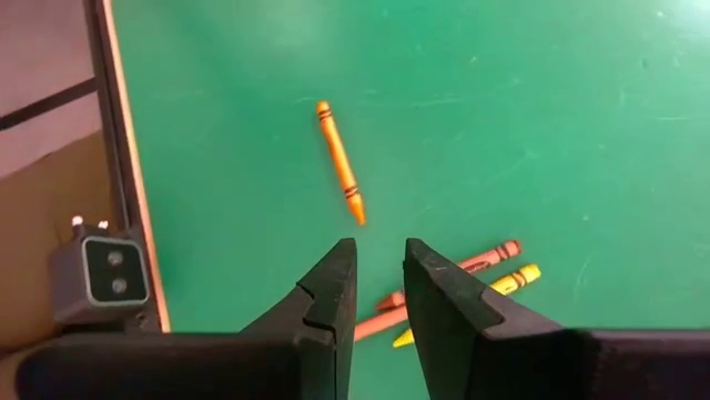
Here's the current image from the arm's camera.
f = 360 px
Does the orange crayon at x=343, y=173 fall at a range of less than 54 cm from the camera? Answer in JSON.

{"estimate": true}

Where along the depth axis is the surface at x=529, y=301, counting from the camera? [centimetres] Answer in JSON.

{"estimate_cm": 20.4}

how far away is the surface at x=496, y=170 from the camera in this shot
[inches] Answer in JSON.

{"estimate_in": 9.0}

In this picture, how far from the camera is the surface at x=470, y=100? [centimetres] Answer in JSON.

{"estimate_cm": 24.3}

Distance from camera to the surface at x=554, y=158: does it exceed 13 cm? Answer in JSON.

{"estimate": true}

